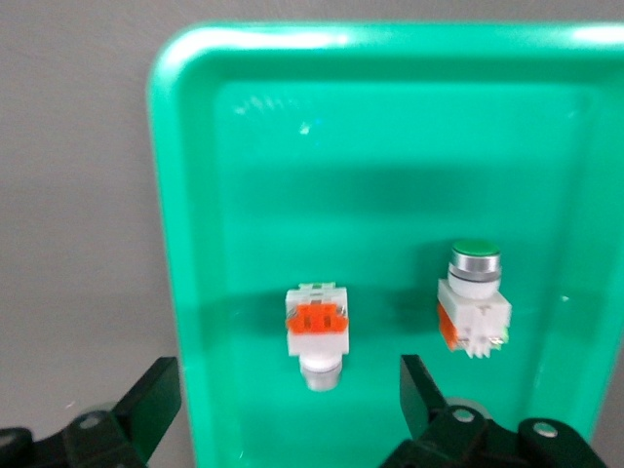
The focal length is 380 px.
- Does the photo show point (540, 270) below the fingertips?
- No.
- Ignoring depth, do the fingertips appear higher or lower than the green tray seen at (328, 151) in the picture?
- In the picture, the fingertips appear lower than the green tray seen at (328, 151).
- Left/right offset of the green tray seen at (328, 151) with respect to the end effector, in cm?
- 1.8cm to the right, approximately.
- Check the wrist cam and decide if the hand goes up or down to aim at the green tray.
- I'd say up.
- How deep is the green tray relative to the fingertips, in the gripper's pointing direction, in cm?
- Something like 6.3cm.
